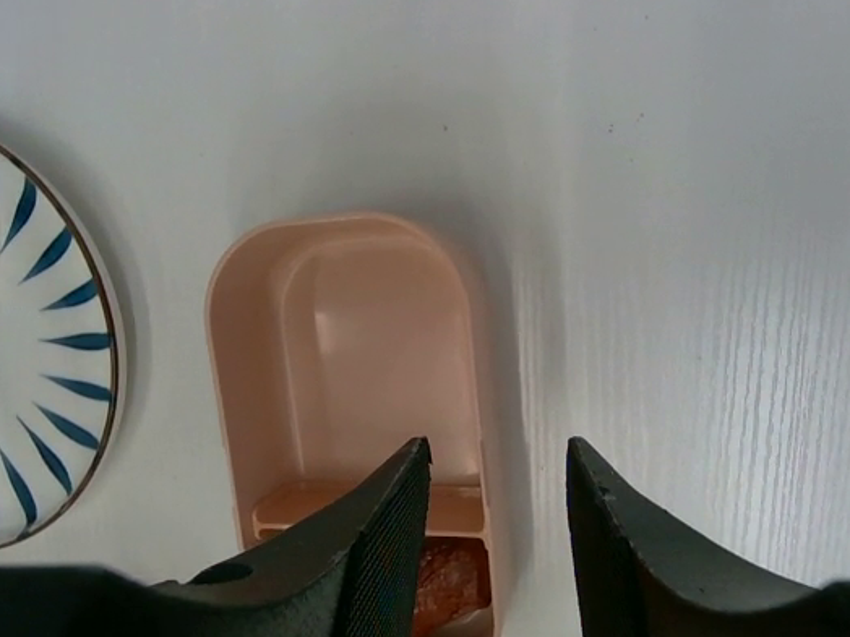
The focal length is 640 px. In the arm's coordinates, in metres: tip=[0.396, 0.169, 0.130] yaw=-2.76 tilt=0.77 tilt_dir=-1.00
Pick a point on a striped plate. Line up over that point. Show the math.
Striped plate: pixel (57, 359)
Spot straight below the gripper: (544, 379)
Offset right in the image: about -0.224 m
Offset up in the image: about 0.001 m
Image right, in the arm's axes = (cos(yaw), sin(yaw)) = (cos(-2.76), sin(-2.76)) = (-0.928, -0.372)
Image up, in the arm's axes = (-sin(yaw), cos(yaw)) = (0.372, -0.928)
Move = offset right * image right + offset up * image up = -0.224 * (-0.928, -0.372) + 0.001 * (0.372, -0.928) = (0.208, 0.082) m
Target = tip + move = (0.396, 0.169) + (0.208, 0.082) = (0.604, 0.251) m
Distance to move = sqrt(0.208^2 + 0.082^2) = 0.224 m
Lined up already (within 0.02 m)? 0.224 >= 0.02, so no
